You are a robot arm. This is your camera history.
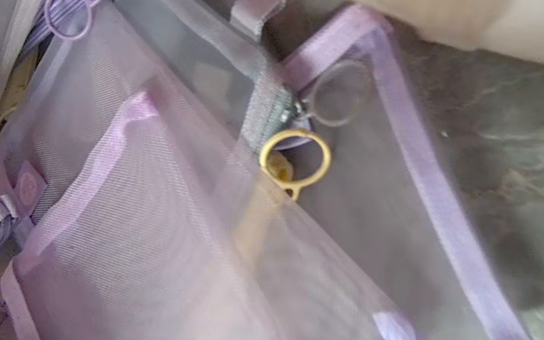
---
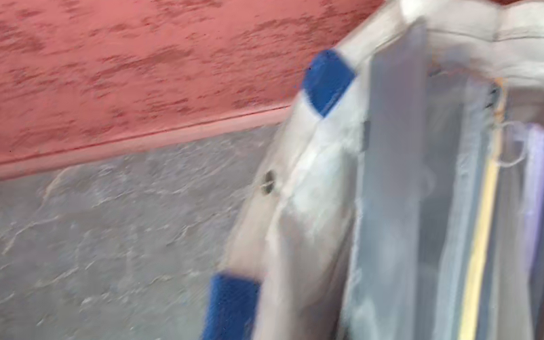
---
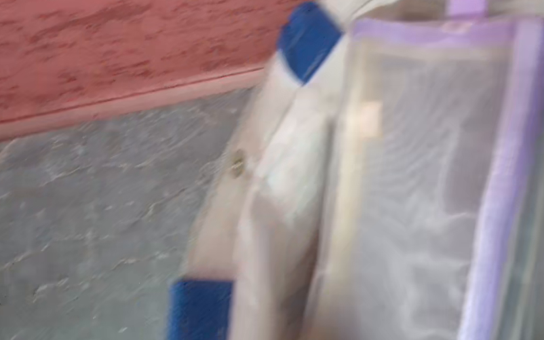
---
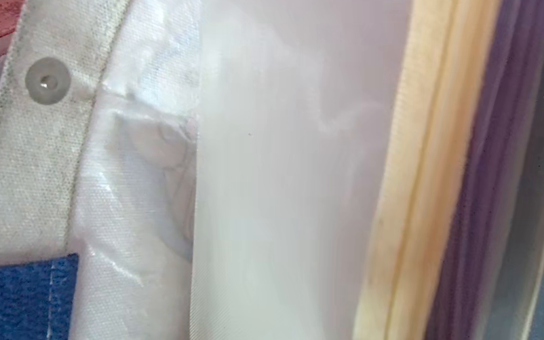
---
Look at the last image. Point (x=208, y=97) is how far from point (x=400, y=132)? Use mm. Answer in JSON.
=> {"answer_mm": 105}
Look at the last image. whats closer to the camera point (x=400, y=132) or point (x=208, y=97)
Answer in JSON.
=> {"answer": "point (x=400, y=132)"}
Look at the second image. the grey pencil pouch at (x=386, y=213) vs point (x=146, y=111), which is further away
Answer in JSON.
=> {"answer": "point (x=146, y=111)"}
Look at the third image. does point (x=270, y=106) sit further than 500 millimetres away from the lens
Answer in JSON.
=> {"answer": false}
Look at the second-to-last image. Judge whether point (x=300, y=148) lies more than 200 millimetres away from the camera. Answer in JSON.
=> {"answer": true}
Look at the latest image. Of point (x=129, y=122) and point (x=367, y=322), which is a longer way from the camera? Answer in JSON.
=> {"answer": "point (x=129, y=122)"}
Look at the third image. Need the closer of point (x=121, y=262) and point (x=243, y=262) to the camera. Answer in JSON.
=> {"answer": "point (x=243, y=262)"}
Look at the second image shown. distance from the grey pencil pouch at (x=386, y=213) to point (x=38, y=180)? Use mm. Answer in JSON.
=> {"answer_mm": 519}
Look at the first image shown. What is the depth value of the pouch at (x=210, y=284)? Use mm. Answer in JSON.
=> {"answer_mm": 181}
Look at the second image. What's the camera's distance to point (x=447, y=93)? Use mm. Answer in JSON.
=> {"answer_mm": 254}
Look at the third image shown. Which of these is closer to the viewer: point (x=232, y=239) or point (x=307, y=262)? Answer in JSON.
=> {"answer": "point (x=232, y=239)"}
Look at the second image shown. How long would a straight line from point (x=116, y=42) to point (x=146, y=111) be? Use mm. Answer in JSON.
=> {"answer_mm": 127}
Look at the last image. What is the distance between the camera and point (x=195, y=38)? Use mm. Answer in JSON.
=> {"answer_mm": 175}
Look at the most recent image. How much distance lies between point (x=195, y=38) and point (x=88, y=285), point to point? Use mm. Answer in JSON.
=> {"answer_mm": 89}
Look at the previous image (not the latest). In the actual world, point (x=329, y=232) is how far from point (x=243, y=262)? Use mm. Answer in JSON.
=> {"answer_mm": 60}
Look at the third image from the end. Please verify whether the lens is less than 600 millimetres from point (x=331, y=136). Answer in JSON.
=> {"answer": true}
